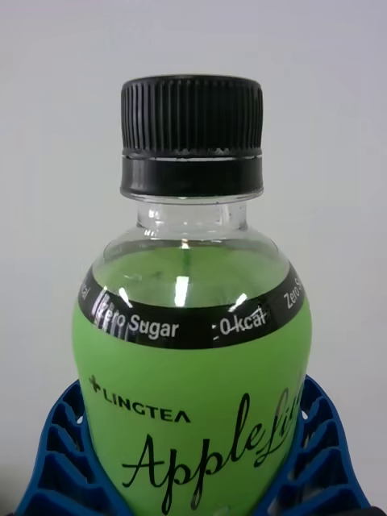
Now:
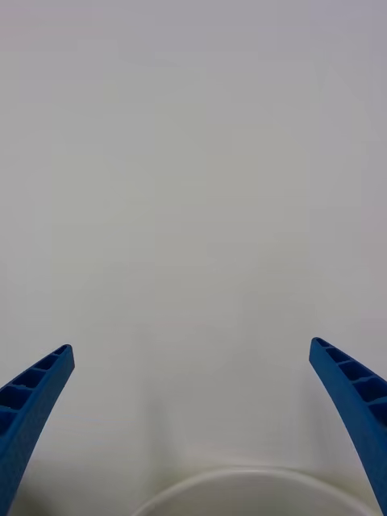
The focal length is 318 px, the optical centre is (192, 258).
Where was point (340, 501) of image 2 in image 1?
out of view
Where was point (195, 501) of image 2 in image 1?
out of view
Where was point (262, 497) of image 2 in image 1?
out of view
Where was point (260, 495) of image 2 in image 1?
out of view
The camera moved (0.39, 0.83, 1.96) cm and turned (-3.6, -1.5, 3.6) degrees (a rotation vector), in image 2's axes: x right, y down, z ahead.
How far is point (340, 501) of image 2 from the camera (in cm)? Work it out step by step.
Same point in image 1: out of view, so can't triangulate
Estimated depth ≈ 19.7 cm
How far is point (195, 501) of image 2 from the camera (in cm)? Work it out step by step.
Same point in image 1: out of view, so can't triangulate
Estimated depth ≈ 21.9 cm
